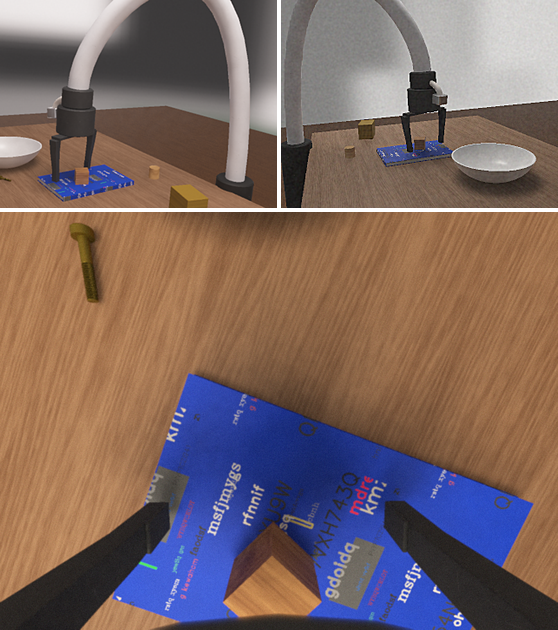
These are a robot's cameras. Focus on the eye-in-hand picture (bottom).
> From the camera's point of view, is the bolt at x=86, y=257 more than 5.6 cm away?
yes
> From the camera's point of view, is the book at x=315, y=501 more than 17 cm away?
no
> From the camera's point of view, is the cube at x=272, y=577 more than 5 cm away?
yes
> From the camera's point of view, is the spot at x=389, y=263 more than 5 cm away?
yes
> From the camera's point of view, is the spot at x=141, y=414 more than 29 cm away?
no
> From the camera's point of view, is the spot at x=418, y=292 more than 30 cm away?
no
